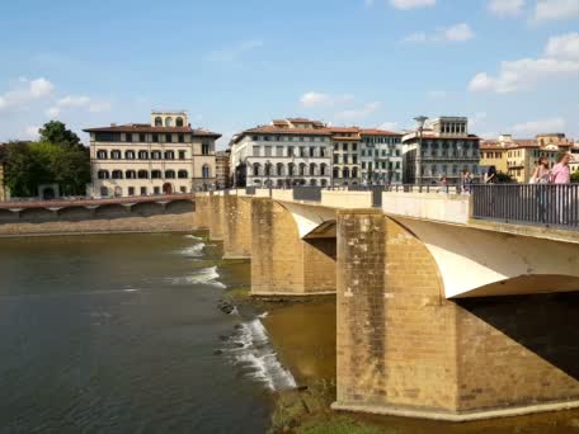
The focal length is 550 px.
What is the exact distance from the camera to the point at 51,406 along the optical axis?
14205 millimetres

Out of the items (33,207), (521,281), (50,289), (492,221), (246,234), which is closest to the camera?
(492,221)

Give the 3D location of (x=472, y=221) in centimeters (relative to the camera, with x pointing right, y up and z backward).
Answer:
(324, -8, -951)

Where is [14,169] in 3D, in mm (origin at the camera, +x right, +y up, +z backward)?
(-33256, 5770, -67731)

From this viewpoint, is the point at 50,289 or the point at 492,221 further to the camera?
the point at 50,289

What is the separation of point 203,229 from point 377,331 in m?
51.8

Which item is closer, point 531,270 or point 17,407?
point 531,270

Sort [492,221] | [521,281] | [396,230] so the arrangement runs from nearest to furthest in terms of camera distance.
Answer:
[492,221] → [521,281] → [396,230]

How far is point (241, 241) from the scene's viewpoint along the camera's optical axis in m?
38.4

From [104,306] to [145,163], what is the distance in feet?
163

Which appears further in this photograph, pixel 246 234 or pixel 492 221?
pixel 246 234

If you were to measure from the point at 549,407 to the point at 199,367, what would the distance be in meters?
9.60

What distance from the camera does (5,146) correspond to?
8096 centimetres

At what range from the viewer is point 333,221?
21.3 meters

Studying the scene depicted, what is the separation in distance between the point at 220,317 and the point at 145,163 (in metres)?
53.7

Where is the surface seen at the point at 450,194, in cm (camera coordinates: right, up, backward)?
(312, 43, -1047)

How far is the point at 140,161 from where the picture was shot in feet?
237

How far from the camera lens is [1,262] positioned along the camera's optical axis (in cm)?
4085

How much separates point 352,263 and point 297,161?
61948 millimetres

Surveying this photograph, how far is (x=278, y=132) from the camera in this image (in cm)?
7351

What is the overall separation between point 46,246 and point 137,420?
4139cm

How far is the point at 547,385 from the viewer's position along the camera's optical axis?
12.2 meters

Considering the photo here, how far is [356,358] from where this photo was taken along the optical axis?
42.1 feet
